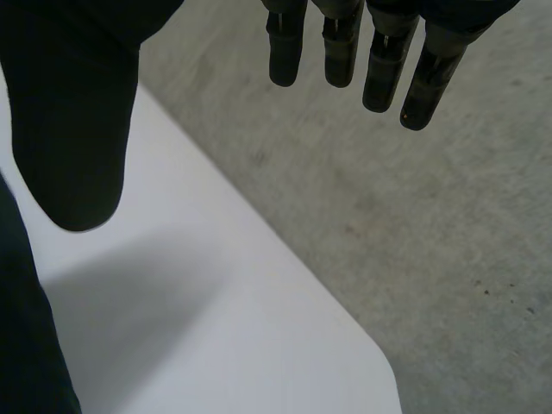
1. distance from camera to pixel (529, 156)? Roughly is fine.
Roughly 52 centimeters.
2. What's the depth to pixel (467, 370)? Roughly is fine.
Roughly 61 centimeters.
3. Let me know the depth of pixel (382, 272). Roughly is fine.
Roughly 61 centimeters.
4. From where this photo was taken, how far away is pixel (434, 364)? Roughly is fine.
Roughly 62 centimeters.
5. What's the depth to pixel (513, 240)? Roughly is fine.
Roughly 55 centimeters.
